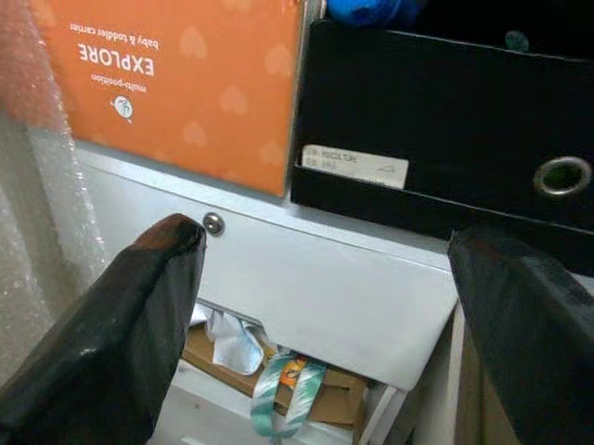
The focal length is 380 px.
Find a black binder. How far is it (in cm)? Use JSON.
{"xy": [445, 121], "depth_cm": 21.2}
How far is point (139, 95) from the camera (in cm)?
28.3
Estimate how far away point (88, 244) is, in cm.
39.2
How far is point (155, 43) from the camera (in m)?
0.258
